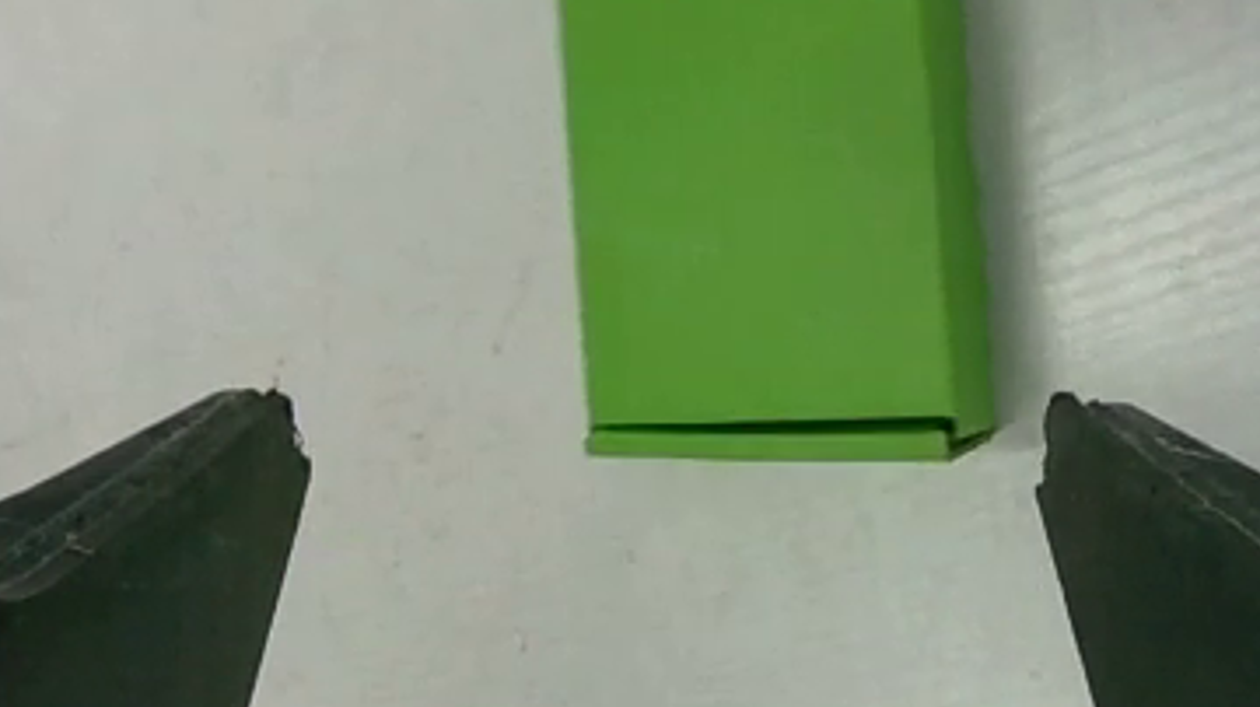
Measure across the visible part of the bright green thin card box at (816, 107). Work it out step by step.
True size ≈ 8.1 cm
Endpoints: (567, 124), (965, 97)
Apparent size = √((965 − 567)² + (124 − 97)²) = 399 px
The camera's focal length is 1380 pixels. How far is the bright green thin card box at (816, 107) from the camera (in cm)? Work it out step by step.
Depth = focal length × true size ÷ apparent size = 1380 × 8.1 ÷ 399 = 28.0 cm
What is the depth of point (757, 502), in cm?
28.9
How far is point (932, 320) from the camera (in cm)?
24.2
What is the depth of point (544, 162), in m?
0.326
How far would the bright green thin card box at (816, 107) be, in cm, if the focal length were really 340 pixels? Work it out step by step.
Depth = focal length × true size ÷ apparent size = 340 × 8.1 ÷ 399 = 6.9 cm
